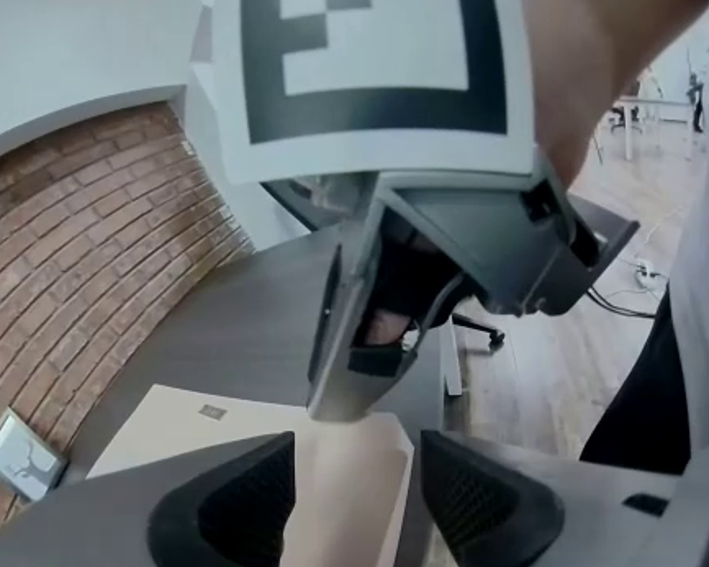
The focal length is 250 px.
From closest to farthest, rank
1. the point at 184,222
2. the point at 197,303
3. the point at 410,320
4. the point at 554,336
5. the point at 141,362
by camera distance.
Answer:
the point at 410,320 → the point at 141,362 → the point at 197,303 → the point at 184,222 → the point at 554,336

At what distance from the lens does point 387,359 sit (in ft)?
0.353

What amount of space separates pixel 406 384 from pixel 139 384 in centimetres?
54.4

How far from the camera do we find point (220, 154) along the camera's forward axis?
2.758 ft

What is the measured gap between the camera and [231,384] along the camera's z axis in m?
0.277

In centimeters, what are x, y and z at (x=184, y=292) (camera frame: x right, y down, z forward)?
(-57.3, 1.7, 73.5)

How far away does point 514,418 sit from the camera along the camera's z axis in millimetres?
698

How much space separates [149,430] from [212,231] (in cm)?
84.9

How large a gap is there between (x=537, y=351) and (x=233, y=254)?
52.04 inches

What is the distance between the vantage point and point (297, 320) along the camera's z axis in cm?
33.4

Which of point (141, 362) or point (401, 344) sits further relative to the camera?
point (141, 362)

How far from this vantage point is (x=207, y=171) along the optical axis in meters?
0.887

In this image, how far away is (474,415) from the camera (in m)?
0.768

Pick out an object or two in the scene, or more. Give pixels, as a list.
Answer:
- folder (177, 426)

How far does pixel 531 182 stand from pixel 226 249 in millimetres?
1041

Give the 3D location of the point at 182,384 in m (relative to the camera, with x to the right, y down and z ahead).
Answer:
(-0.275, 0.153, 0.323)

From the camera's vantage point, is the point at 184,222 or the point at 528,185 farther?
the point at 184,222

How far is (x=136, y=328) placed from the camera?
57.0 centimetres
